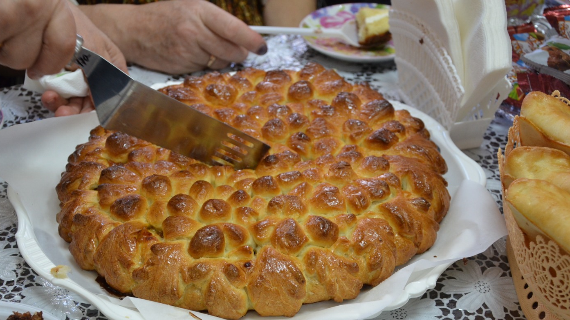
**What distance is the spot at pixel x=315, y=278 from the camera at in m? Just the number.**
0.538

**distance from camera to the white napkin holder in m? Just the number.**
0.709

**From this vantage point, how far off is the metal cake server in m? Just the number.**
0.604

